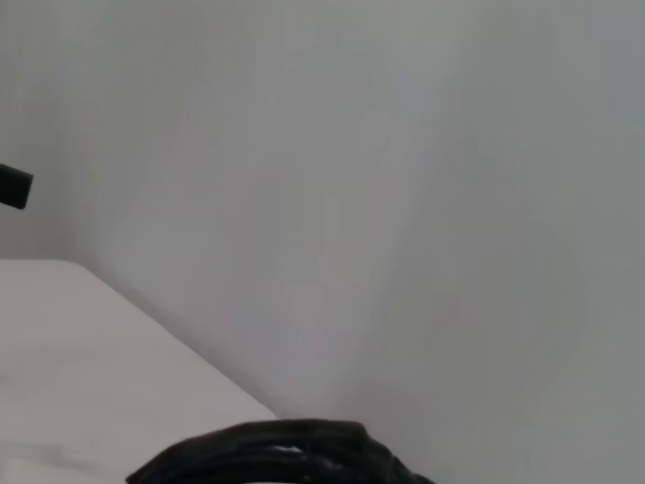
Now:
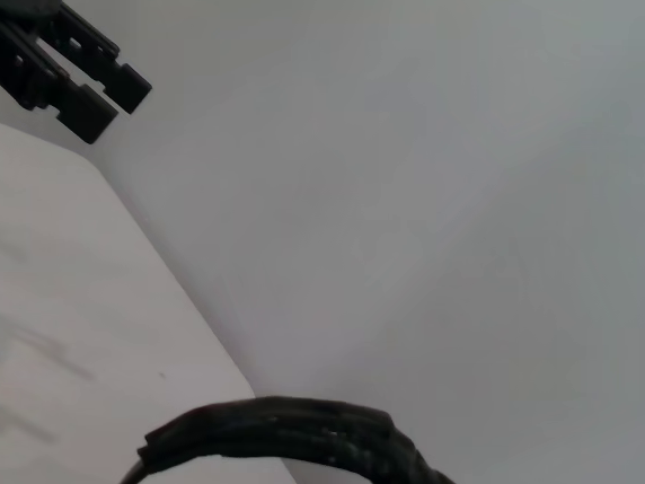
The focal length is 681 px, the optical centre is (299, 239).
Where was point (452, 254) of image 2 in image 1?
[407, 220]
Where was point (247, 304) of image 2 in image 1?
[248, 339]
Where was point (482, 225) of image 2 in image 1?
[422, 182]
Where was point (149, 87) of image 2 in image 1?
[29, 176]
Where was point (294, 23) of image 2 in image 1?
[198, 65]
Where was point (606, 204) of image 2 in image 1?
[522, 119]
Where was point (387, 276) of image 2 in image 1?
[358, 264]
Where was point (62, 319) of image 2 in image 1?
[66, 418]
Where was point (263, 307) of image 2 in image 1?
[263, 336]
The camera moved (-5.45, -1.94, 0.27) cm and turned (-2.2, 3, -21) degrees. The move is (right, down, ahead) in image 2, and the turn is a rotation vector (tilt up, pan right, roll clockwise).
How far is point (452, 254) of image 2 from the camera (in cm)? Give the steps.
In image 1: (407, 220)
Lens distortion: small
Corrected for the turn = (407, 220) rotated by (2.2, -3, 21) degrees = (376, 228)
Disparity in x = 376 - 452 = -76 px
Pixels from centre = 376 - 299 = 77 px
Depth = (focal length * move right - pixels from centre * move ahead) / disparity = (681 * (-5.45) - 77 * 0.27) / (-76) = (-3711.45 - 20.79) / (-76) = -3732.24 / (-76) = 49.1 cm
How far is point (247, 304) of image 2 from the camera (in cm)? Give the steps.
In image 1: (248, 339)
Lens distortion: small
Corrected for the turn = (248, 339) rotated by (2.2, -3, 21) degrees = (185, 282)
Disparity in x = 185 - 247 = -62 px
Pixels from centre = 185 - 299 = -114 px
Depth = (focal length * move right - pixels from centre * move ahead) / disparity = (681 * (-5.45) - (-114) * 0.27) / (-62) = (-3711.45 - (-30.78)) / (-62) = -3680.67 / (-62) = 59.4 cm
